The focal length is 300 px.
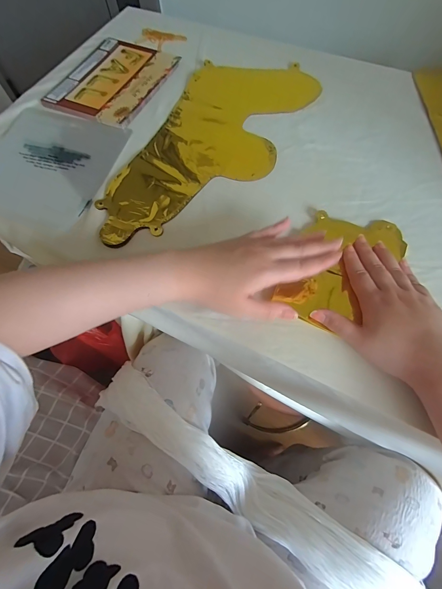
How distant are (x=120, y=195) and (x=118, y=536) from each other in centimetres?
39.9

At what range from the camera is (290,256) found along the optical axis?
30.6 centimetres

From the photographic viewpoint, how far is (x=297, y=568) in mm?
415

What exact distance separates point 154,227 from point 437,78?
557mm

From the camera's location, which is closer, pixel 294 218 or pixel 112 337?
pixel 294 218

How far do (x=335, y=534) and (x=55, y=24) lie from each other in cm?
228.7

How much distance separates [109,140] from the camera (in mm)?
475

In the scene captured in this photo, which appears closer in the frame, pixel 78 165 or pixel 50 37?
pixel 78 165

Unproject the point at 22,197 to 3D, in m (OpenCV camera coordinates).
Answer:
(-0.273, -0.133, 0.412)

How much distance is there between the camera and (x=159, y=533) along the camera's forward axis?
333mm

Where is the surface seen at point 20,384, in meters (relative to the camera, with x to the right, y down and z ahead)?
(-0.193, 0.087, 0.288)

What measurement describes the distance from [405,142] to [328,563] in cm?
60.6

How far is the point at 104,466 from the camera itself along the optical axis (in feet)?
1.447

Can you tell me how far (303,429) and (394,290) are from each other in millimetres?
807

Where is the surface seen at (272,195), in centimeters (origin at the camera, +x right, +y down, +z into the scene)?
(7.2, -13.8, 41.6)

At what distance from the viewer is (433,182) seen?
0.411 m

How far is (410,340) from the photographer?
0.917 feet

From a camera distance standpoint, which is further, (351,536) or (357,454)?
(357,454)

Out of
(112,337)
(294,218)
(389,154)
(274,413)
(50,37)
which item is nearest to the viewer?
(294,218)

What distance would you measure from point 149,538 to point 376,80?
73.7 centimetres

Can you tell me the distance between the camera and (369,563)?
399 mm

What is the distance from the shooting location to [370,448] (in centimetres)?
52.9

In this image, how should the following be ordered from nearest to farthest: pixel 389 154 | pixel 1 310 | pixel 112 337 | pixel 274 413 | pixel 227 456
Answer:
pixel 1 310 < pixel 389 154 < pixel 227 456 < pixel 112 337 < pixel 274 413
